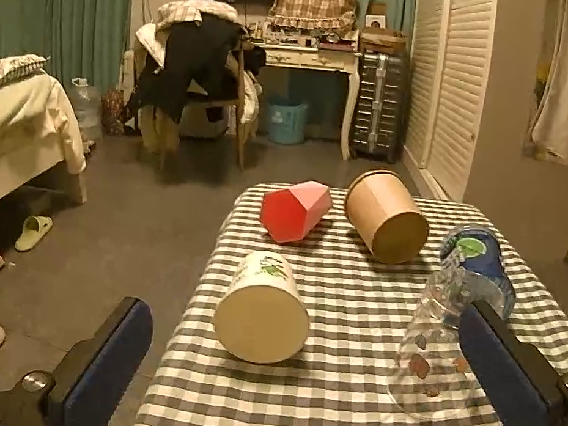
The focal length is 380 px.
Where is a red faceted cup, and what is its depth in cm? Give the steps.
Pixel: (296, 209)
Edges: (288, 186), (307, 235)
Apparent span = sqrt((307 - 288)^2 + (235 - 186)^2) = 53 px
Actual span ≈ 6.0 cm
Distance from the camera = focal length * actual span / apparent span = 380 * 6.0 / 53 = 43.0 cm
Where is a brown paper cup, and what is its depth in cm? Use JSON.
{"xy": [386, 216], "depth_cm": 40.2}
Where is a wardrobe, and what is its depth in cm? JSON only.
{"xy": [472, 34], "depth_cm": 145.6}
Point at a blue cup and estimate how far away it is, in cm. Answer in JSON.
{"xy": [479, 272], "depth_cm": 30.3}
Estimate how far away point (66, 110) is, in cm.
133.4
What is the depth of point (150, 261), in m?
1.236
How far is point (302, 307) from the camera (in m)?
0.264
